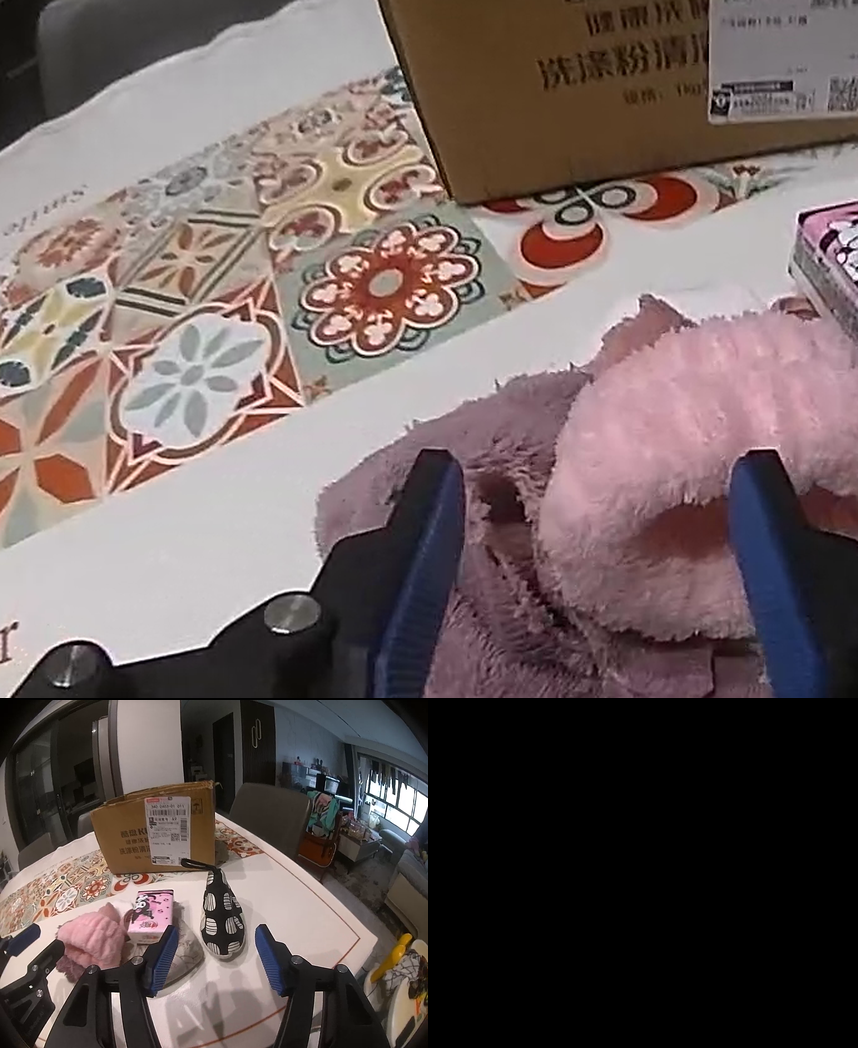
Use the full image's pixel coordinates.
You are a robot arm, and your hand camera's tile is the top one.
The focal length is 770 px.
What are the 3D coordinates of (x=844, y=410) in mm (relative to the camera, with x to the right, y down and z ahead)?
(72, 12, 121)

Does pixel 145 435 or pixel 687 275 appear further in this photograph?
pixel 145 435

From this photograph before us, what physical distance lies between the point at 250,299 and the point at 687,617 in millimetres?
249

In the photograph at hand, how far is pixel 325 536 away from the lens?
204 mm

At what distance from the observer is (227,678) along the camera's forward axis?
74 mm

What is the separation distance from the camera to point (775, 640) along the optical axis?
84 mm

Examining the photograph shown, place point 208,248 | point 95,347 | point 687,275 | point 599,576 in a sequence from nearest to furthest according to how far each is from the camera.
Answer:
point 599,576 → point 687,275 → point 95,347 → point 208,248

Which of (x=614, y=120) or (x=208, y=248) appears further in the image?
(x=208, y=248)

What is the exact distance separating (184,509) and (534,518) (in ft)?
0.504

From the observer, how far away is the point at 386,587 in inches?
3.56

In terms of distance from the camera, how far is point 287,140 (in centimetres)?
45.7

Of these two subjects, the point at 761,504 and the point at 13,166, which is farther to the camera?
the point at 13,166

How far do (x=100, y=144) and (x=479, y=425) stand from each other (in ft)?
1.681

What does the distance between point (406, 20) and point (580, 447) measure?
0.650ft

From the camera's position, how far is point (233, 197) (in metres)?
0.424

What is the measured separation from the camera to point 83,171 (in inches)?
21.76

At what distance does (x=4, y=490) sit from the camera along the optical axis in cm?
29.8

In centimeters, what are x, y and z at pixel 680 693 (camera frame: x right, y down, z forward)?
(4.9, 7.3, 14.4)

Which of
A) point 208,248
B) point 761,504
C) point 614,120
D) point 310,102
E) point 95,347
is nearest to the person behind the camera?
point 761,504

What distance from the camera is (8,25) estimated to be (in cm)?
290.8

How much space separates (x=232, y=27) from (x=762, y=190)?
0.627m

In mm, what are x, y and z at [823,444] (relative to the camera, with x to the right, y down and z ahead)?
(67, 18, 120)

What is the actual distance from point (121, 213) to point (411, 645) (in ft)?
1.437
